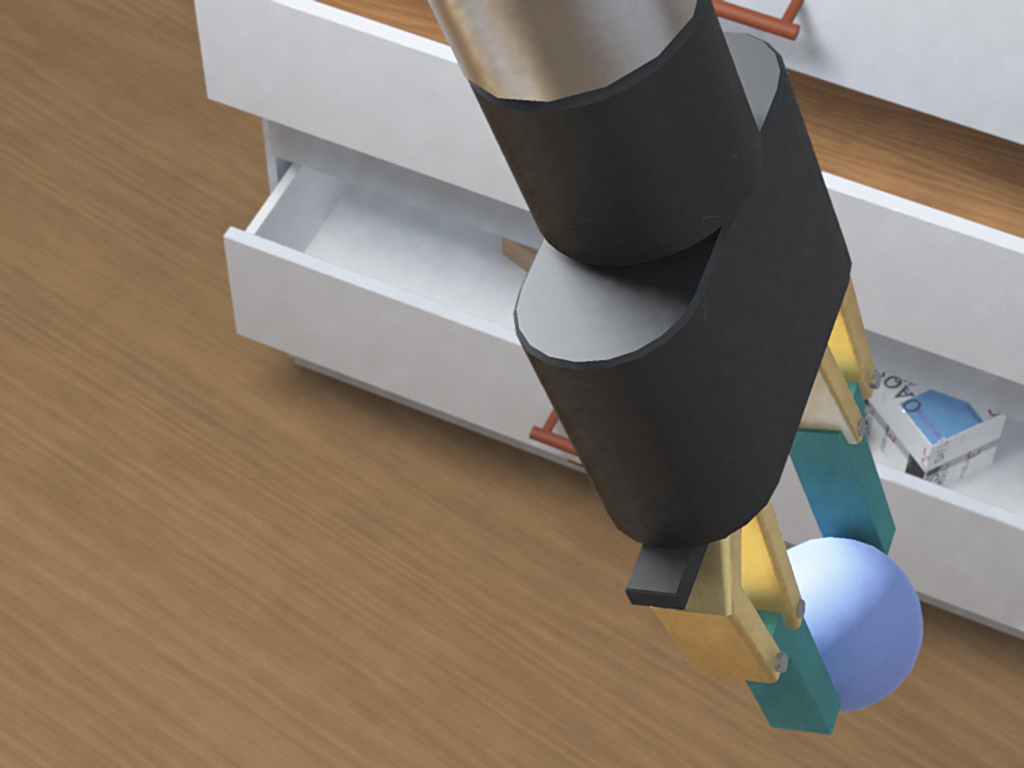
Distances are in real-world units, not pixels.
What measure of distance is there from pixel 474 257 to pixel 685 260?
1.554 metres

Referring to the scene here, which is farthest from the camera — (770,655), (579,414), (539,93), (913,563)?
(913,563)

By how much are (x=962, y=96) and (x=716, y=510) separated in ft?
3.561

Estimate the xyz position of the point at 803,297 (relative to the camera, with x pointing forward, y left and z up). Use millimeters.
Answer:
(503, -63, 19)

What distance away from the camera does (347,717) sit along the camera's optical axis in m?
1.910

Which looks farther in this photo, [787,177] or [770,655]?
[770,655]

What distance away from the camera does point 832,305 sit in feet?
1.702

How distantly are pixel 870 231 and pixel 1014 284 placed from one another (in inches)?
3.94

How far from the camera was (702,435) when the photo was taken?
470 millimetres

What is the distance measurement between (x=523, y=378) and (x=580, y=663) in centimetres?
27.0

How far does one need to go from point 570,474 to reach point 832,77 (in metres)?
0.602

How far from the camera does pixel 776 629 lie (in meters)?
0.532

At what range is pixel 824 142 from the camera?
5.629ft

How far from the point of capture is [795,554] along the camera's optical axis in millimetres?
584

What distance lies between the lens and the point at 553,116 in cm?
43.4

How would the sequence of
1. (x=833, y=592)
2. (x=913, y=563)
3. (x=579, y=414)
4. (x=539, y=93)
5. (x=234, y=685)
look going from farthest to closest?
(x=234, y=685) > (x=913, y=563) > (x=833, y=592) > (x=579, y=414) > (x=539, y=93)

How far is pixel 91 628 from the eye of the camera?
196.0 cm

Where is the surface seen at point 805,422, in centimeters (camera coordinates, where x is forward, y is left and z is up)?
(56.6, -7.2, -0.9)

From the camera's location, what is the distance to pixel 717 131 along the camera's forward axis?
1.472 ft

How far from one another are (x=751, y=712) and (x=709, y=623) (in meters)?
1.431

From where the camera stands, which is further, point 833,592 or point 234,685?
point 234,685

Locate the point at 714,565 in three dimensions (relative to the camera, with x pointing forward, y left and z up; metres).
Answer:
(0.503, -0.044, -0.039)
